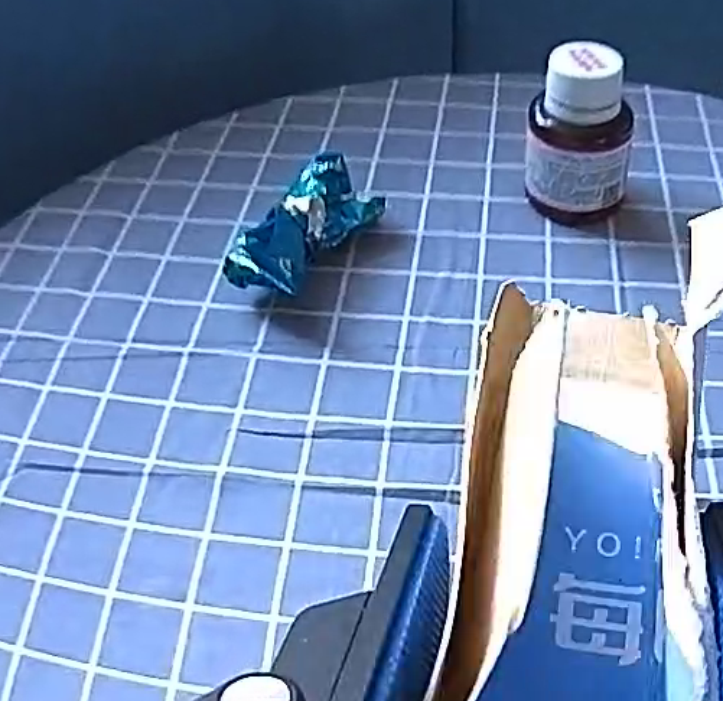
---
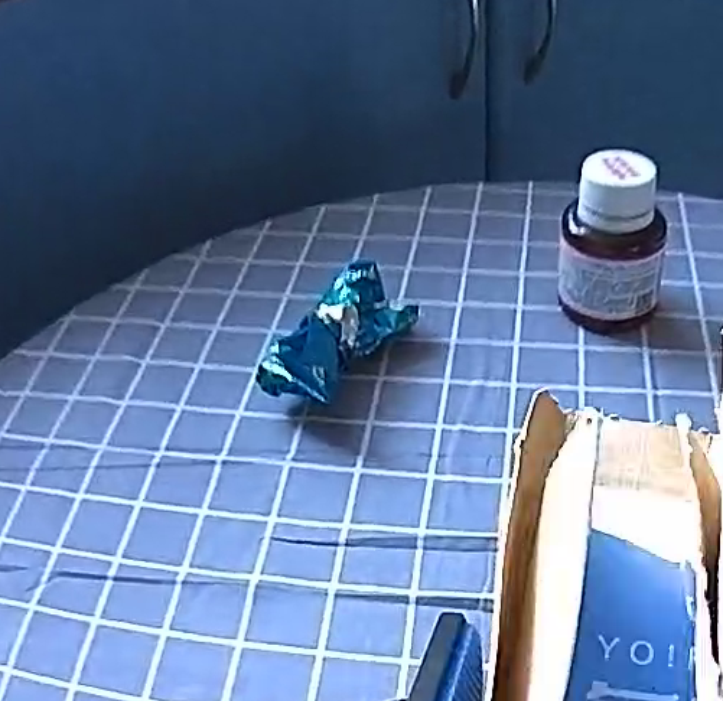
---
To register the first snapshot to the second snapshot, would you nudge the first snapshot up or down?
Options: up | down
down
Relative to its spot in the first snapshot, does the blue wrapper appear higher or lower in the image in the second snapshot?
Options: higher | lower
lower
